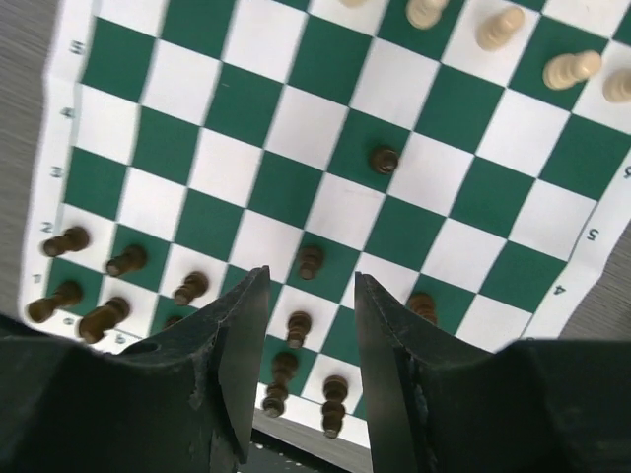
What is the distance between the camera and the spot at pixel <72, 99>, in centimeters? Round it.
22 centimeters

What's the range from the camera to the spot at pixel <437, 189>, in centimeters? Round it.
22 centimeters

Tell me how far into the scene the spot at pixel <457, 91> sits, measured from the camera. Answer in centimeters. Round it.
20 centimeters

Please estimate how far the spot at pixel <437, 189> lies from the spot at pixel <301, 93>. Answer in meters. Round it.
0.09 meters

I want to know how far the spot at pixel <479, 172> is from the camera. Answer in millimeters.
212 millimeters

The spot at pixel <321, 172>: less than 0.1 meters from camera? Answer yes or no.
No

